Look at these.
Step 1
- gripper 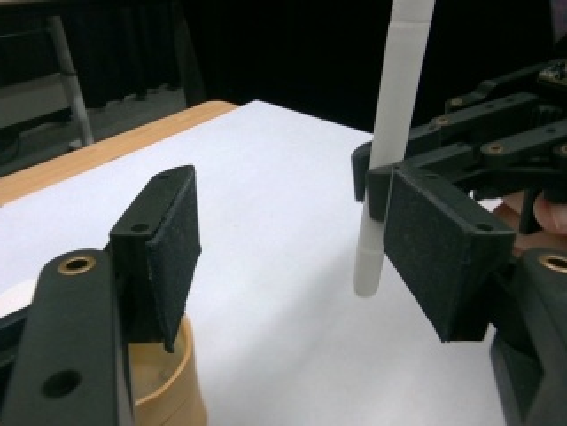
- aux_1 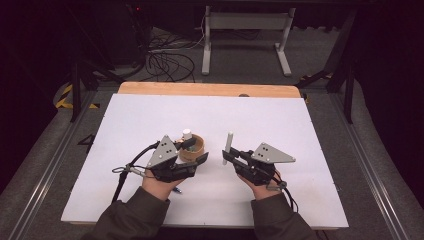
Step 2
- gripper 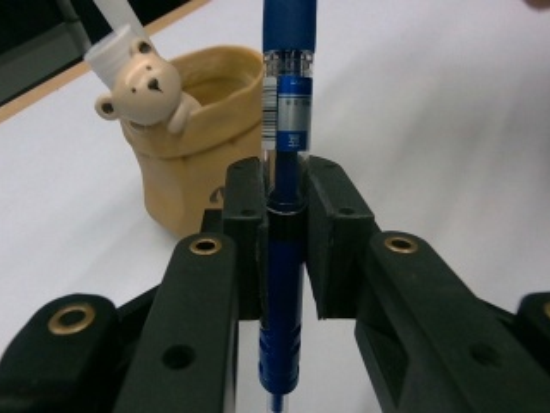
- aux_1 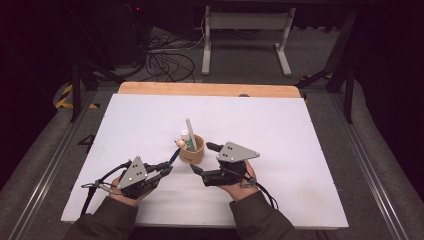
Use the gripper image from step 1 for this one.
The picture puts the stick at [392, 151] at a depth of 143 mm.
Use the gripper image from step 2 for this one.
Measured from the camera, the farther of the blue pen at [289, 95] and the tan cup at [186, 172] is the tan cup.
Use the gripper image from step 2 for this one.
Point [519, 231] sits 185 mm from the camera.
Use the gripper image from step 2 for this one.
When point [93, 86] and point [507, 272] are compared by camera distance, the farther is point [93, 86].
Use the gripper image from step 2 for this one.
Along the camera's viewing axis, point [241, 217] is 71 mm out.
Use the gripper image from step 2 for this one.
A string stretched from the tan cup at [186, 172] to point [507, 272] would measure 151 mm.
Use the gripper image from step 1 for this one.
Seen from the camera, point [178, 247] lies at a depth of 89 mm.
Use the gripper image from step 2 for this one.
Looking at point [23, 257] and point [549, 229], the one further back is point [23, 257].
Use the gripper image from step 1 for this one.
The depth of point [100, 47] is 2080 mm.
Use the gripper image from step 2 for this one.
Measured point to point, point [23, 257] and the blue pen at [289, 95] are 223 mm apart.
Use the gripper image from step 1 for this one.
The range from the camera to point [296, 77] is 1130 mm.
